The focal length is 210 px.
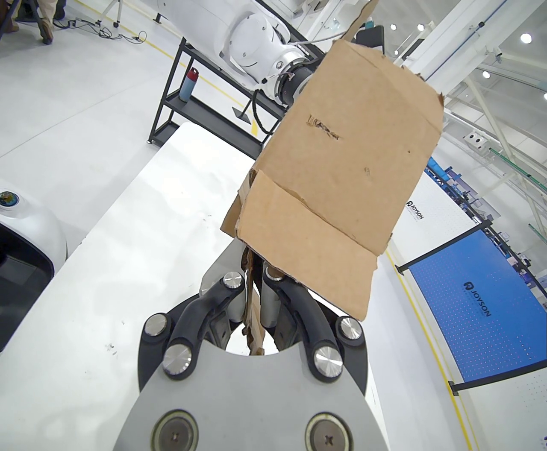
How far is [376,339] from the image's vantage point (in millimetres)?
1587

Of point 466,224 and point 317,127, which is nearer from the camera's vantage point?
point 317,127

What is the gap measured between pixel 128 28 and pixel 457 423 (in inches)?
196.11

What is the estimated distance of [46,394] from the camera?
175 millimetres

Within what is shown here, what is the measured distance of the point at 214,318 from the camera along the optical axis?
3.03 inches

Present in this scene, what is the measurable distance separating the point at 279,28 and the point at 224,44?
9.4 centimetres

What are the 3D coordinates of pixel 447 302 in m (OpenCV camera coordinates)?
(2.059, 0.882, 2.146)

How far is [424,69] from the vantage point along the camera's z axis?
8.612 feet

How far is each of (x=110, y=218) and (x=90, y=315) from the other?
13.9 centimetres

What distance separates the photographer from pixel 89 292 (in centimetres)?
24.4

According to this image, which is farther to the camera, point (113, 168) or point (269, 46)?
point (113, 168)

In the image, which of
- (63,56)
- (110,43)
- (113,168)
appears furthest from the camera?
(110,43)

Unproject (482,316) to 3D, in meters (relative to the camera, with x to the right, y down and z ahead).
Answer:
(2.173, 0.917, 1.832)

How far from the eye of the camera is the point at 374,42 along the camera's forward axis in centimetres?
25.0

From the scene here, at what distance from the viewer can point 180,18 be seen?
294 millimetres

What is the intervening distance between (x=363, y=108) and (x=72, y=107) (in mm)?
1586

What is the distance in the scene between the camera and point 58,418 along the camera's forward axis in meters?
0.171

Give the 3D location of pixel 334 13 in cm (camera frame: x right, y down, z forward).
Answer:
(147.9, -417.2, 379.1)

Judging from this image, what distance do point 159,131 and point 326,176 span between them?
58.27 inches

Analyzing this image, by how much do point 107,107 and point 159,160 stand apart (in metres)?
1.227

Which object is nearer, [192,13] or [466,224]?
[192,13]

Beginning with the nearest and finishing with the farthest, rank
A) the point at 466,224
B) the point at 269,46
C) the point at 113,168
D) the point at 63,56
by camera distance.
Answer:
the point at 269,46 → the point at 113,168 → the point at 63,56 → the point at 466,224

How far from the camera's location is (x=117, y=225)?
0.309 metres
